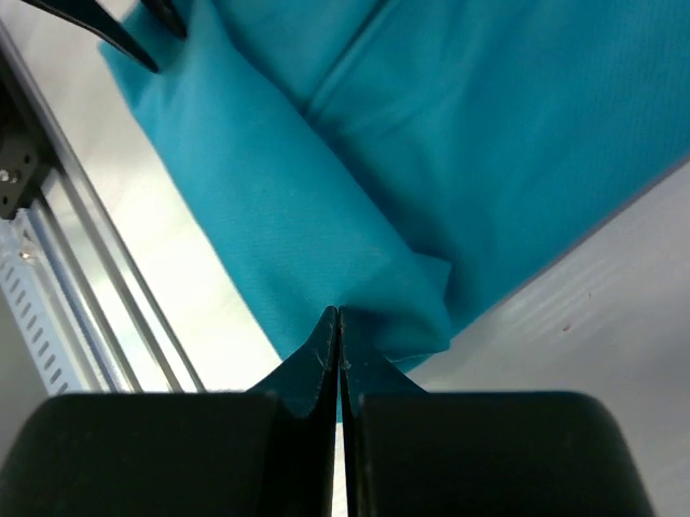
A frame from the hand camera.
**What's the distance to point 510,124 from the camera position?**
14.4 cm

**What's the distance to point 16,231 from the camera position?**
29.7 cm

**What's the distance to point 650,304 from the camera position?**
12.9 cm

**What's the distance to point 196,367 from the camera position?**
22.4 cm

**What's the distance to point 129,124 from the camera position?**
24.3 cm

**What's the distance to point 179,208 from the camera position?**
22.6 cm

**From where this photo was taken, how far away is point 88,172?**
26.3 cm

